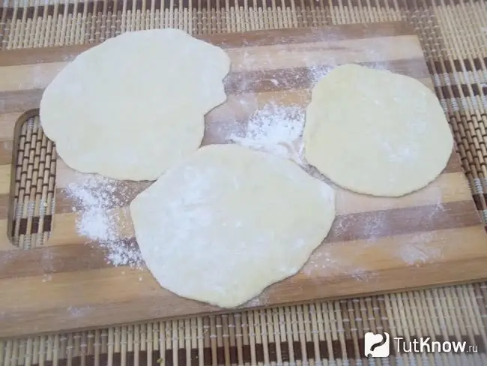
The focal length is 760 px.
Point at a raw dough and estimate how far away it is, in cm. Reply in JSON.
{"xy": [231, 223], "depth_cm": 46.5}
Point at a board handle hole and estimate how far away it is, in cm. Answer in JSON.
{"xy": [31, 183], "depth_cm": 48.9}
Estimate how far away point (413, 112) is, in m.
0.505
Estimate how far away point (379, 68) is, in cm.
52.7
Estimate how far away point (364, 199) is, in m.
0.478
